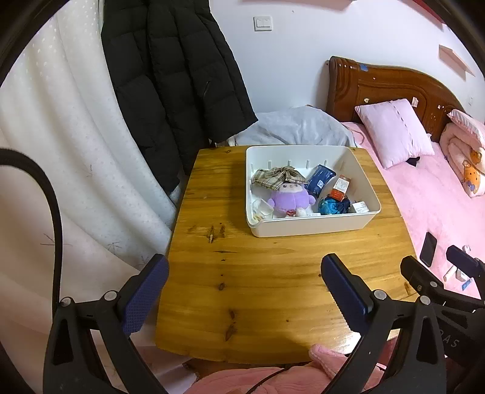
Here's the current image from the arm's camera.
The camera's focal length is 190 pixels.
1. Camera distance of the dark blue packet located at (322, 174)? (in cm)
47.4 centimetres
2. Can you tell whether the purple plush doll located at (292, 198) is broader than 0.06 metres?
Yes
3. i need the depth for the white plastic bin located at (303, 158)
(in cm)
51.3 centimetres
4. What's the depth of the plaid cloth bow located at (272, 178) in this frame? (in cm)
43.7 centimetres
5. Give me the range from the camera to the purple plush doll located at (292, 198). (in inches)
15.9 inches
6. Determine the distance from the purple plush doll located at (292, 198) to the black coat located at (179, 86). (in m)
0.435 metres
